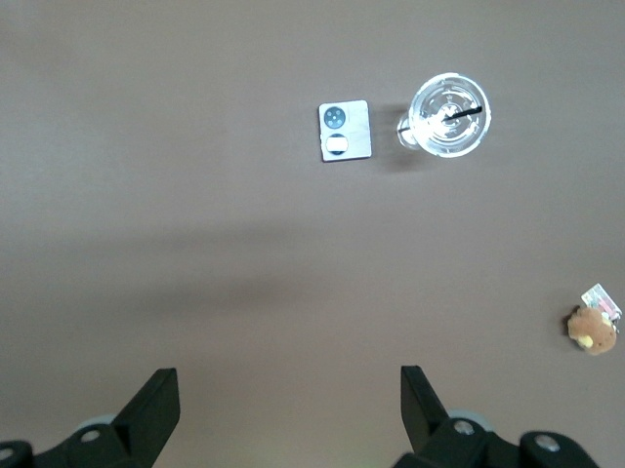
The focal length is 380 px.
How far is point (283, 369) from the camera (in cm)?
62.8
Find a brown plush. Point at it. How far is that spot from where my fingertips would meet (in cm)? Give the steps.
Where the fingertips would meet: pixel (290, 372), depth ≈ 16.4 cm
Brown plush: pixel (593, 331), depth ≈ 59.2 cm
Forward = object depth - fingertip depth = 59.2 - 16.4 = 42.8 cm
Right of the fingertips ≈ 45.1 cm
Down from the fingertips ≈ 9.2 cm
Total distance = sqrt(forward^2 + right^2 + down^2) = sqrt(42.8^2 + 45.1^2 + 9.2^2) = 62.9 cm
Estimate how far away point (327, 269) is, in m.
0.605
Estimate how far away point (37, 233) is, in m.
0.589
